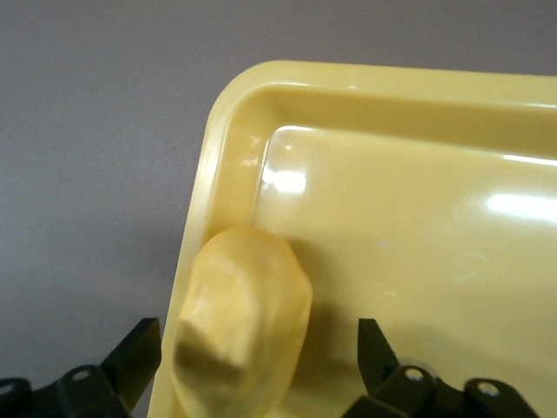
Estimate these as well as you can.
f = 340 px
Depth estimate for the potato @ (239, 326), please. Round it. -> 15 centimetres
Depth estimate for point (6, 223), please. Round it. -> 28 centimetres
Depth estimate for point (32, 370), please. Round it. -> 26 centimetres
Depth estimate for point (395, 237), please. Round it. -> 18 centimetres
Depth estimate for point (439, 285), please. Round it. -> 17 centimetres
Depth estimate for point (473, 50), please. Round it. -> 17 centimetres
